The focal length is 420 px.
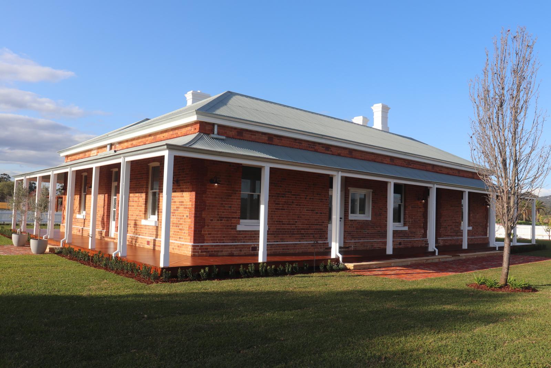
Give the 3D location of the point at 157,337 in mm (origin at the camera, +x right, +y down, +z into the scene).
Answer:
(-1417, 1847, 5094)

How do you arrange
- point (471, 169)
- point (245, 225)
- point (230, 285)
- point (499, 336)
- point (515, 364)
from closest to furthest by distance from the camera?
point (515, 364) < point (499, 336) < point (230, 285) < point (245, 225) < point (471, 169)

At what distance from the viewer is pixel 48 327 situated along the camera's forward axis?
536 centimetres

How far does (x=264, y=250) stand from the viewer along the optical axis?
10.4 meters

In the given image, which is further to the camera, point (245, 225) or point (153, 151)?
point (245, 225)

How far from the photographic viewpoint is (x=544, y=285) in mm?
10305

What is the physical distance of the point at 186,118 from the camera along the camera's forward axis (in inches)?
452

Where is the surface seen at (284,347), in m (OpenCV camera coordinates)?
(0.11, 1.90, 4.91)

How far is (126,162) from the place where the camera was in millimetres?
10391

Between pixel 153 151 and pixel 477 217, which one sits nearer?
pixel 153 151

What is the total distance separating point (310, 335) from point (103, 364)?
2.45 metres

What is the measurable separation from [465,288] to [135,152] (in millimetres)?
8134

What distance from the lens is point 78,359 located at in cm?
436

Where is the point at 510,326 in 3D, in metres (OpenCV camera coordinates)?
(3.40, 2.06, 6.12)

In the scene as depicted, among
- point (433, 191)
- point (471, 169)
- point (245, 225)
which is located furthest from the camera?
point (471, 169)

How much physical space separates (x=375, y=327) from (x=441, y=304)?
7.51 ft

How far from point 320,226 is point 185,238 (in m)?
4.56

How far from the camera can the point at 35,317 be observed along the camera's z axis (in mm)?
5762

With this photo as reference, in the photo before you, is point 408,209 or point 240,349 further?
point 408,209

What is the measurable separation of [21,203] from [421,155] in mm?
15519

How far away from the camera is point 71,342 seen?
4.84 meters

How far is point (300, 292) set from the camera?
8164mm

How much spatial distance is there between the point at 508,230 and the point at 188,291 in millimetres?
7203
